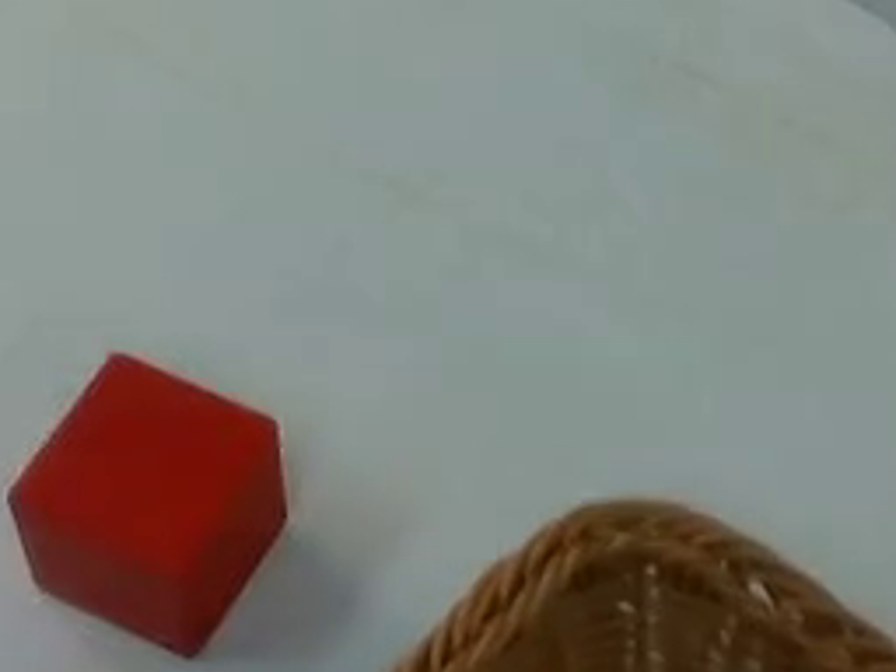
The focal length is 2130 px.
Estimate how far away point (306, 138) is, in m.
0.634
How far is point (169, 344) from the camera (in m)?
0.593
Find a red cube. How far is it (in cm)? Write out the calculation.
Pixel: (148, 505)
Edges: (95, 611), (206, 389)
Apparent size = √((206 - 95)² + (611 - 389)²) = 248 px
True size ≈ 6.3 cm
Depth = focal length × true size / apparent size = 2130 × 6.3 / 248 = 54.1 cm
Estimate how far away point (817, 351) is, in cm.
59.6
